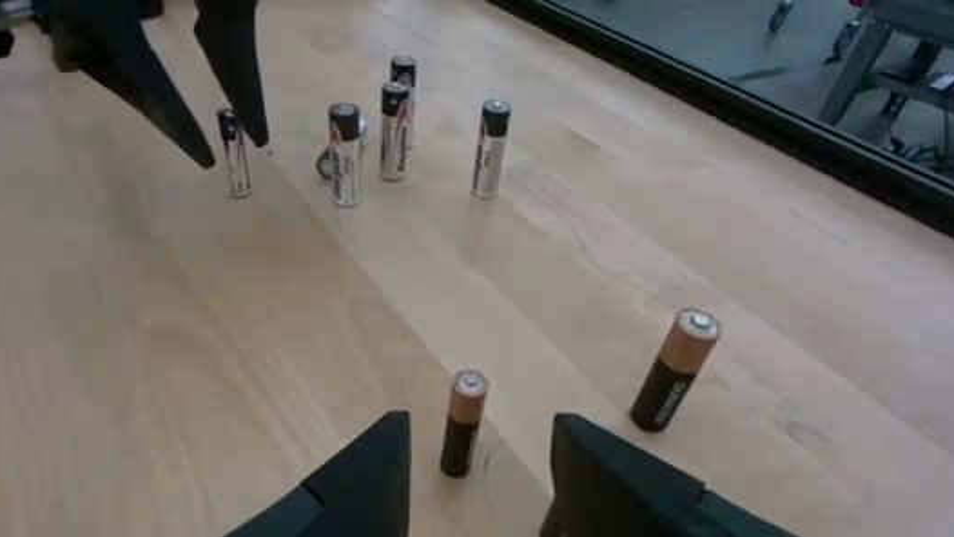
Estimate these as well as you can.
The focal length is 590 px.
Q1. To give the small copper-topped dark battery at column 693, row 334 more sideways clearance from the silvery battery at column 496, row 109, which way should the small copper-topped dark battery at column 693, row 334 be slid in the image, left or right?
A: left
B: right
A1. B: right

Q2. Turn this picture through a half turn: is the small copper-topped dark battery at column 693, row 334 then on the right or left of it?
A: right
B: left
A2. B: left

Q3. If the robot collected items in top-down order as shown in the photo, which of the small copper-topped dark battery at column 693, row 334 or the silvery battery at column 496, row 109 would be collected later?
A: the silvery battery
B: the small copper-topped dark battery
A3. B: the small copper-topped dark battery

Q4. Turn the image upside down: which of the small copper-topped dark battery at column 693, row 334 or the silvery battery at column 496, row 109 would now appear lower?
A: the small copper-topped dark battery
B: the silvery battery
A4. B: the silvery battery

